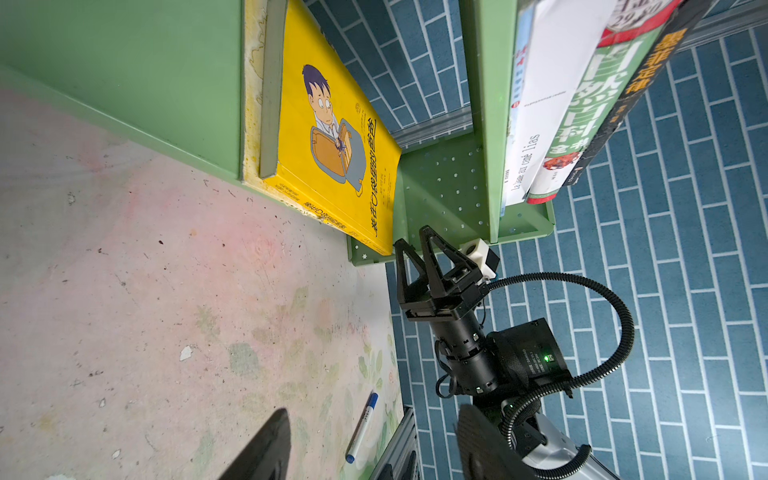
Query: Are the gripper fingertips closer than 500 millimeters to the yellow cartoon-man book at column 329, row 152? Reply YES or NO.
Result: YES
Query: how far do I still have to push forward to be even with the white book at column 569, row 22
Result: ~5.6 centimeters
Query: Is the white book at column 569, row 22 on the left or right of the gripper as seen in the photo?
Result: right
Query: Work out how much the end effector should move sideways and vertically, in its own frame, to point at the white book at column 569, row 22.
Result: right 6.9 centimeters / up 11.5 centimeters
